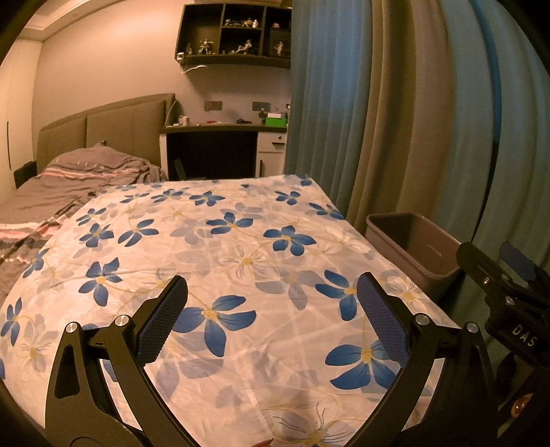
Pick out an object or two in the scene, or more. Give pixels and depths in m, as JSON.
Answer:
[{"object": "flowered sheet", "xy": [240, 240], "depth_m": 0.401}, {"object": "padded headboard", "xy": [113, 130], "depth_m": 1.345}]

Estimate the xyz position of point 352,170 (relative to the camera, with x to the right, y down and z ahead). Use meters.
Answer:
(0.286, -0.176, 0.694)

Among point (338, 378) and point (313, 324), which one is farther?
point (313, 324)

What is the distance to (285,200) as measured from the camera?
0.603 meters

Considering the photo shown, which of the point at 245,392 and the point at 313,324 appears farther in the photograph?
the point at 313,324

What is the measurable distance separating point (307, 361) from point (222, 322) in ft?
0.373

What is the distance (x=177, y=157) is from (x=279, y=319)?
169.6 centimetres

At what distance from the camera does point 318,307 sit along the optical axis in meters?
0.268

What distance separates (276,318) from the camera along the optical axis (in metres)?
0.248

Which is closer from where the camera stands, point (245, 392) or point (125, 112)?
point (245, 392)

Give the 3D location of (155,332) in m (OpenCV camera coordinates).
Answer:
(-0.049, 0.048, 0.069)

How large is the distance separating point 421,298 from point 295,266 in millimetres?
230

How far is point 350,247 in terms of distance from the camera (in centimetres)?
40.5

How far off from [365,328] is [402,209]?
44.1 centimetres

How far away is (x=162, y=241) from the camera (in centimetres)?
37.2

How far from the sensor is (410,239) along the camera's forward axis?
519mm

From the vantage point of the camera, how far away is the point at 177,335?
0.204m

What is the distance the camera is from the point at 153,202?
20.75 inches
